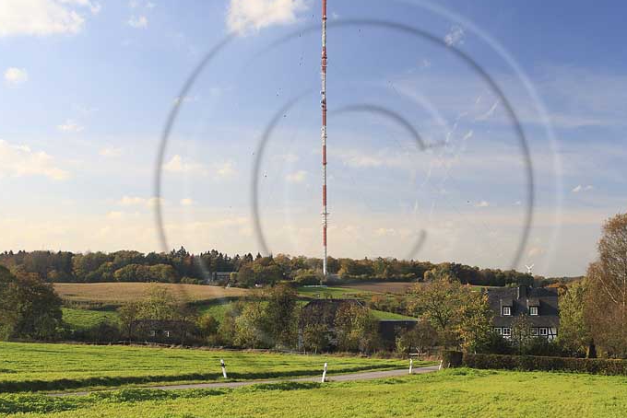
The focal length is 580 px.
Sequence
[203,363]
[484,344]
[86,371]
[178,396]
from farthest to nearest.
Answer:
[484,344] > [203,363] > [86,371] > [178,396]

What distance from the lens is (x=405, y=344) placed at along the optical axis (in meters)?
69.6

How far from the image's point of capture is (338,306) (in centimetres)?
7901

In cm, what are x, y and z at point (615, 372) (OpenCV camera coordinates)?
(2529, 1376, 4691)

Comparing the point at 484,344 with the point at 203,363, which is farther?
the point at 484,344

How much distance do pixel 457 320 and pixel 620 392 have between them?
96.7ft

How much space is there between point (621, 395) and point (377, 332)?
144 ft

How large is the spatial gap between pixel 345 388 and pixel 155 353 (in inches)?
1148

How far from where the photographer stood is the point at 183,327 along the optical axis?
7174 centimetres

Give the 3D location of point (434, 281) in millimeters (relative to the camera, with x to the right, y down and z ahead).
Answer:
(14770, 8846, 69219)

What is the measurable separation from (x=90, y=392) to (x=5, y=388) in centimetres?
403

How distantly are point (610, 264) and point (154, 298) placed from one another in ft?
179

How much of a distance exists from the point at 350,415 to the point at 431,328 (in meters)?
49.5

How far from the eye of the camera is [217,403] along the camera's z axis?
24146mm

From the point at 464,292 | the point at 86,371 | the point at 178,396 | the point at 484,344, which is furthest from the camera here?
the point at 464,292

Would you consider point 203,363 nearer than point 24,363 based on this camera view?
No

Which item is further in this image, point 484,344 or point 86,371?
point 484,344

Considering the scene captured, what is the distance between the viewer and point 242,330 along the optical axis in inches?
2800

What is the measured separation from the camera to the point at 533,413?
76.3ft

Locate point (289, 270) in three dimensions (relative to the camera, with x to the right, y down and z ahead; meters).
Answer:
(-2.17, 5.99, 56.41)

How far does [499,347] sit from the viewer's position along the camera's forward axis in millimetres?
56246

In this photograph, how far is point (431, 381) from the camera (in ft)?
125

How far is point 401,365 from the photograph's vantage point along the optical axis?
54.4 m
